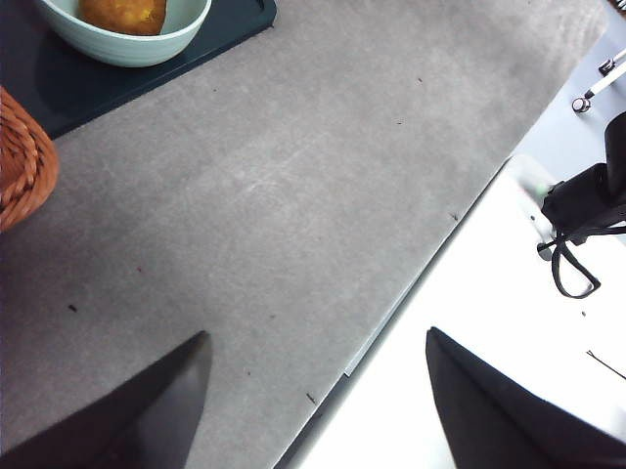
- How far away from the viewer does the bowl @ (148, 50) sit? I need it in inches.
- Estimated at 11.6 inches.
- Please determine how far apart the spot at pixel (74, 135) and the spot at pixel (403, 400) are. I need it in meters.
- roughly 0.296 meters
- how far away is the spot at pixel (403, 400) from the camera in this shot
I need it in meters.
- About 0.327 meters.
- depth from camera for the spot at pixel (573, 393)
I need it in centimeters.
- Somewhere near 39.8 centimeters.
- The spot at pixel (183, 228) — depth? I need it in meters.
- About 0.308 meters.
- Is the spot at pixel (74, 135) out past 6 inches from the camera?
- Yes.
